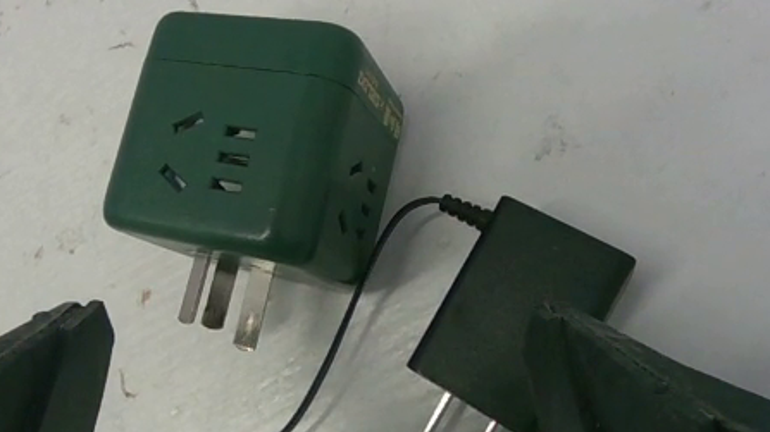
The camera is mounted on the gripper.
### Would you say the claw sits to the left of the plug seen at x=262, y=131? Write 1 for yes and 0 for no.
0

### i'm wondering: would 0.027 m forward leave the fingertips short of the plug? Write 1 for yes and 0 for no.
1

